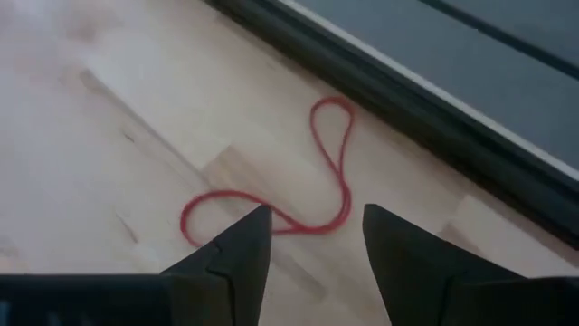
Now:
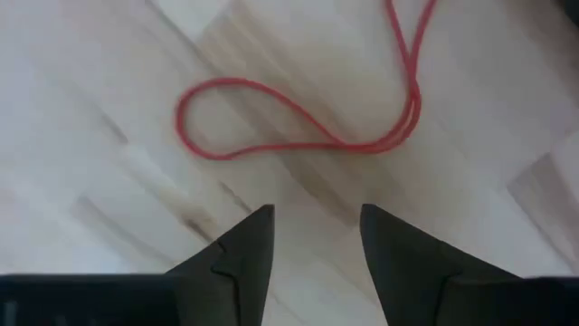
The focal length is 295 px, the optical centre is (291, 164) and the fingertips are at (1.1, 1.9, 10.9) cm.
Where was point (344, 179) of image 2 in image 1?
[308, 257]
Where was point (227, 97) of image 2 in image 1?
[219, 202]
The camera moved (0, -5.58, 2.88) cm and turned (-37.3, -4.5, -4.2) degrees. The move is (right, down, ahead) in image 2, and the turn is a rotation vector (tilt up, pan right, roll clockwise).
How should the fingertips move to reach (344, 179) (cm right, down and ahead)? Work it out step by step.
Match in image 1: (308, 257)
Lens distortion: small
Corrected for the turn = (308, 257) rotated by (37.3, 4.5, 4.2) degrees = (333, 60)
Parallax in y = 60 − 179 = -119 px
Pixels from centre = 60 − 164 = -104 px
Depth = (focal length × move down − pixels from centre × move ahead) ÷ parallax = (295 × (-5.58) − (-104) × 2.88) ÷ (-119) = (-1646.1 − (-299.52)) ÷ (-119) = -1346.58 ÷ (-119) = 11.3 cm
Right of the camera = (x − centre x) × depth ÷ focal length = (344 − 291) × 11.3 ÷ 295 = 2.0 cm
Down from the camera = (y − centre y) × depth ÷ focal length = (179 − 164) × 11.3 ÷ 295 = 0.6 cm
From the fingertips = (right, down, depth) − fingertips = (2.0, 0.6, 11.3) − (1.1, 1.9, 10.9) = (0.9, -1.3, 0.4) cm
Between the fingers? maybe
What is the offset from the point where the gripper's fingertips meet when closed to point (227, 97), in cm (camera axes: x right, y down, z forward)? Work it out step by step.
Match in image 1: (219, 202)
Lens distortion: small
Corrected for the turn = (219, 202) rotated by (37.3, 4.5, 4.2) degrees = (240, -11)
Parallax in y = -11 − 97 = -108 px
Pixels from centre = -11 − 164 = -175 px
Depth = (focal length × move down − pixels from centre × move ahead) ÷ parallax = (295 × (-5.58) − (-175) × 2.88) ÷ (-108) = (-1646.1 − (-504)) ÷ (-108) = -1142.1 ÷ (-108) = 10.6 cm
Right of the camera = (x − centre x) × depth ÷ focal length = (227 − 291) × 10.6 ÷ 295 = -2.3 cm
Down from the camera = (y − centre y) × depth ÷ focal length = (97 − 164) × 10.6 ÷ 295 = -2.4 cm
From the fingertips = (right, down, depth) − fingertips = (-2.3, -2.4, 10.6) − (1.1, 1.9, 10.9) = (-3.4, -4.3, -0.3) cm
Between the fingers? no
